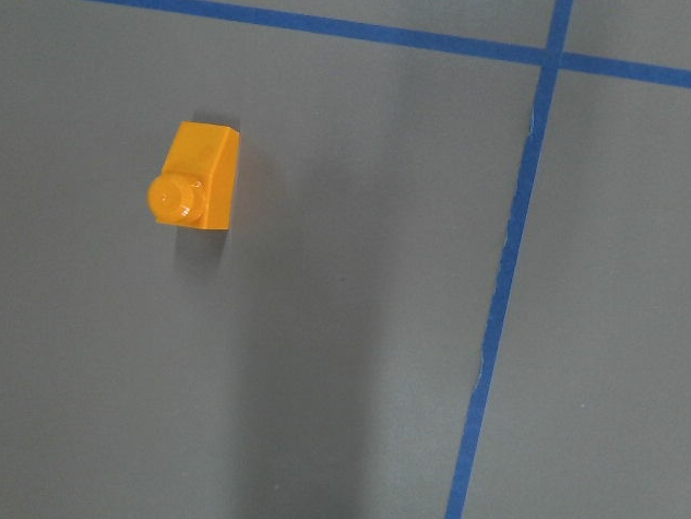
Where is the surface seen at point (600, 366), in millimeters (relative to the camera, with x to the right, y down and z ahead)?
(155, 65, 305)

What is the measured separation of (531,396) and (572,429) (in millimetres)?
32

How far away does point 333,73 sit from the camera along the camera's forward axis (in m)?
0.31

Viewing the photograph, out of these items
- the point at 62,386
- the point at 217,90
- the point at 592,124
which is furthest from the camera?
the point at 62,386

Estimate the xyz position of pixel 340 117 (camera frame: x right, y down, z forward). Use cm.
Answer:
(-0.3, -8.8, 31.4)

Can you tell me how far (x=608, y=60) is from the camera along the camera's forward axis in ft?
0.96

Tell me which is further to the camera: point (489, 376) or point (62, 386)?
point (62, 386)

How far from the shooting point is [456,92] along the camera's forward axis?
1.000 feet

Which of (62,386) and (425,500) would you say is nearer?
(425,500)

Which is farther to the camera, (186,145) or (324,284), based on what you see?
(324,284)

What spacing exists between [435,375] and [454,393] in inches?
0.66

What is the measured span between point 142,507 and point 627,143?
39.1 cm

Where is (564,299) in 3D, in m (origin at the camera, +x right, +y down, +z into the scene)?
(0.133, 0.024, 0.305)

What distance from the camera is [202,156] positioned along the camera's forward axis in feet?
0.97

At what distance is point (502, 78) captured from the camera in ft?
0.99

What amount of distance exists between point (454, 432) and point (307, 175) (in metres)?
0.19

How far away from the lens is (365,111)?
31.2 centimetres

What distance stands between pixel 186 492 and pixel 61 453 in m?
0.09

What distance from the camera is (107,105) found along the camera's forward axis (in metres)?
0.33

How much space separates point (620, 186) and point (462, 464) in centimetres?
19.6

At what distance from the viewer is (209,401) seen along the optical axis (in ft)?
1.10

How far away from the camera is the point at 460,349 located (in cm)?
31.5

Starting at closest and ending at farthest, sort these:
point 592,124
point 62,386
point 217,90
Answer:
point 592,124
point 217,90
point 62,386
